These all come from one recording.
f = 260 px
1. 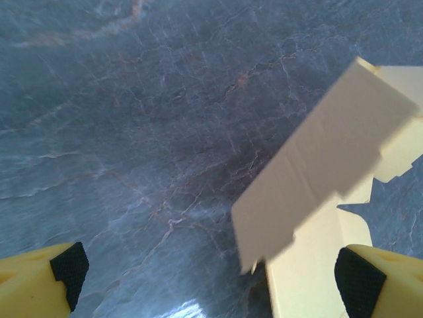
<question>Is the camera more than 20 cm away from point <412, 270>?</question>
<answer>No.</answer>
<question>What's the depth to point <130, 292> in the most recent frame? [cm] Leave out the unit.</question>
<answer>18.6</answer>
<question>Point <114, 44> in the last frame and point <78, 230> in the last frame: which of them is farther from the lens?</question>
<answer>point <114, 44> in the last frame</answer>
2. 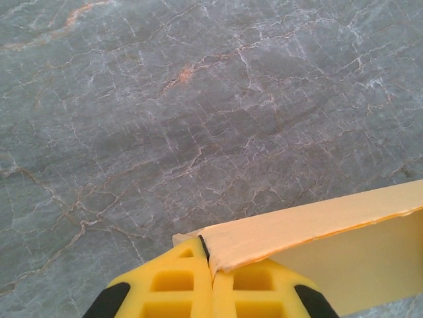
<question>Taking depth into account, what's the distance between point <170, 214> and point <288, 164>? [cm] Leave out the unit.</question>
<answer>11.4</answer>
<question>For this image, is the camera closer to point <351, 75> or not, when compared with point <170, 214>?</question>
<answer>No.</answer>
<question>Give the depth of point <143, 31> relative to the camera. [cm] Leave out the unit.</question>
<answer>24.4</answer>
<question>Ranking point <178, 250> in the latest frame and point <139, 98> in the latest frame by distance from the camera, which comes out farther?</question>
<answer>point <139, 98> in the latest frame</answer>
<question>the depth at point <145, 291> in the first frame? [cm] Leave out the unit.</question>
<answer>19.1</answer>
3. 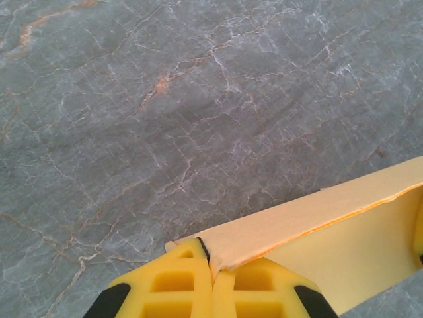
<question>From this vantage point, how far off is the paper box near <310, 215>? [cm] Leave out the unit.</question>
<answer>9.4</answer>
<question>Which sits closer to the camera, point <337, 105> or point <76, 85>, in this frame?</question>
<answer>point <76, 85></answer>
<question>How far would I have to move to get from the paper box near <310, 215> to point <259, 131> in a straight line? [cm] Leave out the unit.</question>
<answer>15.7</answer>
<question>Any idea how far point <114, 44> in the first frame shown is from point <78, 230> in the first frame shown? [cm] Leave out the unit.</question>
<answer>14.5</answer>
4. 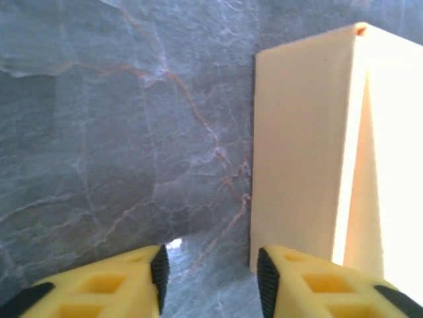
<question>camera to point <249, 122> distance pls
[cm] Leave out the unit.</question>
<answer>11.2</answer>
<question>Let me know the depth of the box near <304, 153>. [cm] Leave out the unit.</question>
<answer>9.2</answer>
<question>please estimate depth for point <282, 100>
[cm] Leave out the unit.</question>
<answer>9.7</answer>
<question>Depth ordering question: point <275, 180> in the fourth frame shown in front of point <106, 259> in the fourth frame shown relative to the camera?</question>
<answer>No.</answer>
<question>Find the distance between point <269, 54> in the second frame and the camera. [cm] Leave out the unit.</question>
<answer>26.4</answer>
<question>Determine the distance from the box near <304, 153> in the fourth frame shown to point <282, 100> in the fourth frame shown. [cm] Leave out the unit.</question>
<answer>2.2</answer>
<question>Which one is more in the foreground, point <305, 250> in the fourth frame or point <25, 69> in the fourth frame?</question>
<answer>point <25, 69> in the fourth frame</answer>
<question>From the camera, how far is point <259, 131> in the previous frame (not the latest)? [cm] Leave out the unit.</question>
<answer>24.3</answer>
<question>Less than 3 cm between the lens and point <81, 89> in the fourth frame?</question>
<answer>No.</answer>
